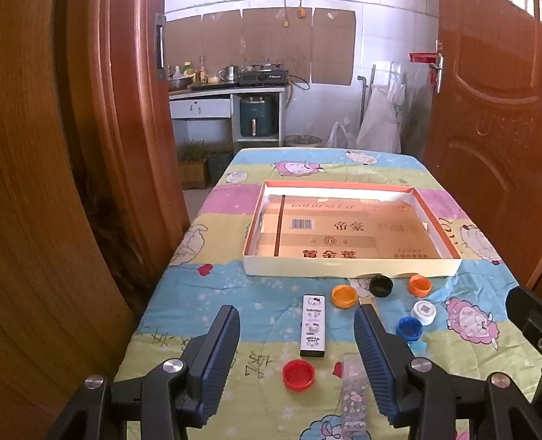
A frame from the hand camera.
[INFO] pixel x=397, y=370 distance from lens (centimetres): 6.9
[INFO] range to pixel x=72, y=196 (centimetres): 21.8
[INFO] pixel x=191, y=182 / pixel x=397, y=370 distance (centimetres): 216.2
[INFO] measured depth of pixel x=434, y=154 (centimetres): 106.2
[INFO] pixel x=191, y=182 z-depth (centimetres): 210.2
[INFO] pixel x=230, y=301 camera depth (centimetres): 32.6
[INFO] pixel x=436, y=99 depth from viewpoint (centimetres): 99.2
